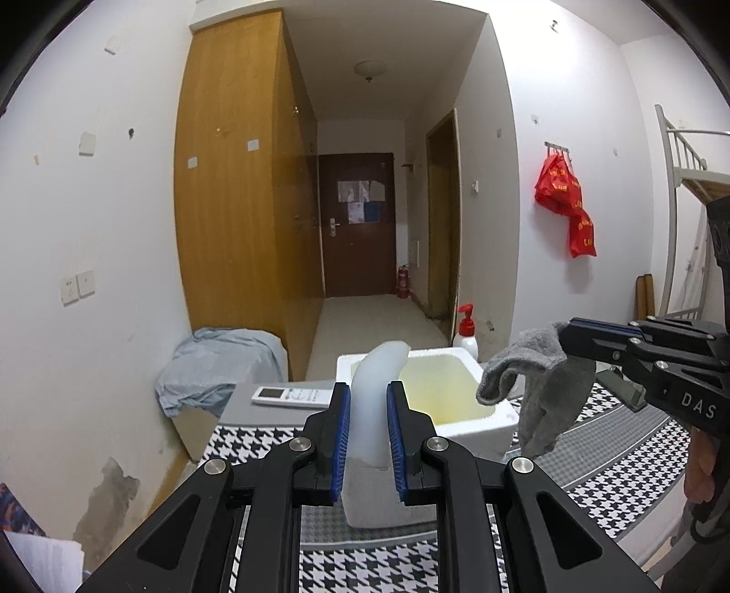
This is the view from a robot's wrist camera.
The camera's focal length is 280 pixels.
The real-world distance between the houndstooth cloth at pixel x=256, y=445 and the open white foam box at pixel x=495, y=418 is approximately 0.38m.
The distance between the lens and the open white foam box at pixel x=495, y=418 is 0.23m.
From the viewpoint of this photo, point x=159, y=422 is 0.98m away.
Point x=515, y=330 sits 1.46m from the camera.
Of the houndstooth cloth at pixel x=256, y=445 and point x=169, y=128, the one nearer the lens is the houndstooth cloth at pixel x=256, y=445.
